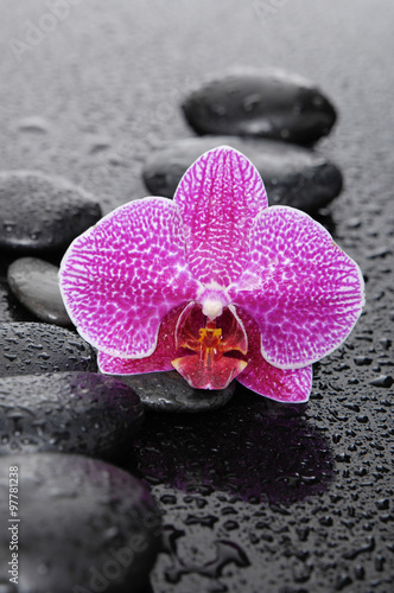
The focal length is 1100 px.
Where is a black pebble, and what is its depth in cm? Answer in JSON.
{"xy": [271, 163], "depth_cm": 46.2}
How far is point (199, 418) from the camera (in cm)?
34.1
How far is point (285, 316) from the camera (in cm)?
33.6
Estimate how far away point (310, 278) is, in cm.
33.3
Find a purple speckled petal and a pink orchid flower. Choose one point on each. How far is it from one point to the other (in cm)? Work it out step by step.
Purple speckled petal: pixel (298, 288), depth ≈ 33.3 cm
Pink orchid flower: pixel (213, 284), depth ≈ 33.5 cm
Difference in the image plane ≈ 2.6 cm
Depth difference = 33.5 − 33.3 = 0.2 cm
Straight-line distance = √(difference in the image plane² + depth difference²) = √(2.6² + 0.2²) = 2.6 cm
